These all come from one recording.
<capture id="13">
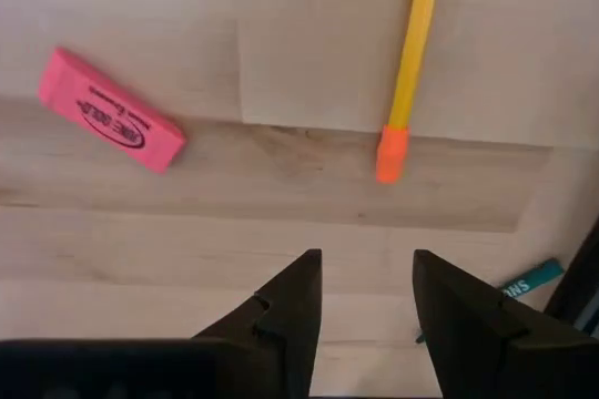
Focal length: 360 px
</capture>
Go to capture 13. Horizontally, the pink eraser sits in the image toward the left.
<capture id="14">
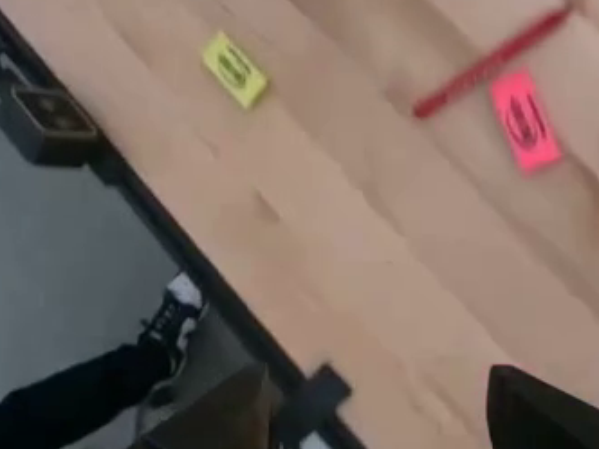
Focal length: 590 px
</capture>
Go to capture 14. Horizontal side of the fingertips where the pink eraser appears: right
